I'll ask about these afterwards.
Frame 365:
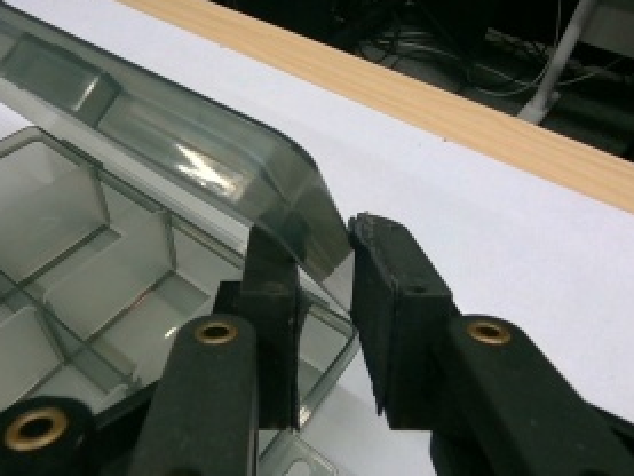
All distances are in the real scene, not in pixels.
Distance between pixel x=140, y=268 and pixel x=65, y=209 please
50 millimetres

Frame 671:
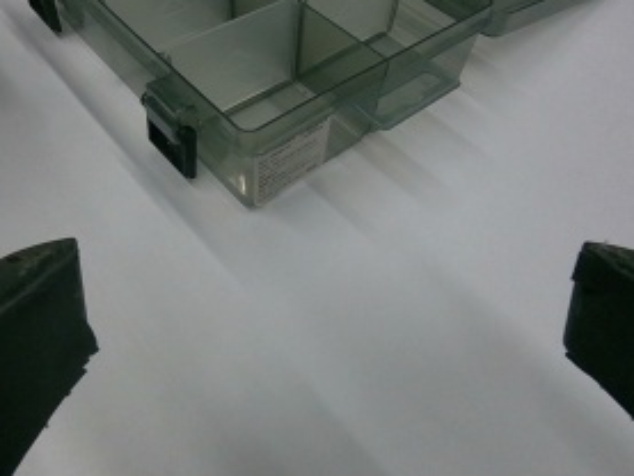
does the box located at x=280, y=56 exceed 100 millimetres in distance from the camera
yep

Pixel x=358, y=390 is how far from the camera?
153 millimetres

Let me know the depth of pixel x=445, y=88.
182 millimetres

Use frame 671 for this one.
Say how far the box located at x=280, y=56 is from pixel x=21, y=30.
135 millimetres

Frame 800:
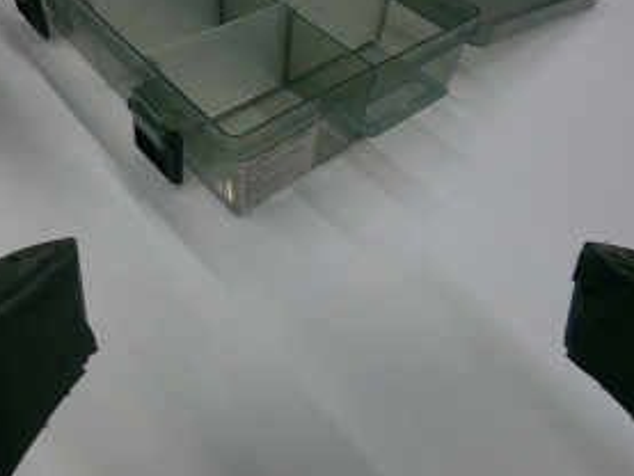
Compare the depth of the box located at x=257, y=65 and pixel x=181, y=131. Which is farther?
the box located at x=257, y=65

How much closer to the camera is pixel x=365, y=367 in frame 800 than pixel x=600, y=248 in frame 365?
127 millimetres

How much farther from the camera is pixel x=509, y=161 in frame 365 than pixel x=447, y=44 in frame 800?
172 millimetres

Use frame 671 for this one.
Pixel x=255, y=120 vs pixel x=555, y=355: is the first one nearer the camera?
nope

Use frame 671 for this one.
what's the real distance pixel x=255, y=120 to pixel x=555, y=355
143 millimetres

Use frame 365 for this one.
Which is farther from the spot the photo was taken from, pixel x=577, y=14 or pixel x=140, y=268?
pixel x=577, y=14

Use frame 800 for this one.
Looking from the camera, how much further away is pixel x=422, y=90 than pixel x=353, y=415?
35 millimetres

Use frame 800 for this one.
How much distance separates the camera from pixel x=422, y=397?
154 millimetres

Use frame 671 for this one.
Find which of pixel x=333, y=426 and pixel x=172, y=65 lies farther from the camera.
pixel x=172, y=65

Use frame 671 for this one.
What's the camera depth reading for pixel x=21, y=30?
233 millimetres

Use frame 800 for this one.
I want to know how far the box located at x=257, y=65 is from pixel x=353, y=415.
140 millimetres

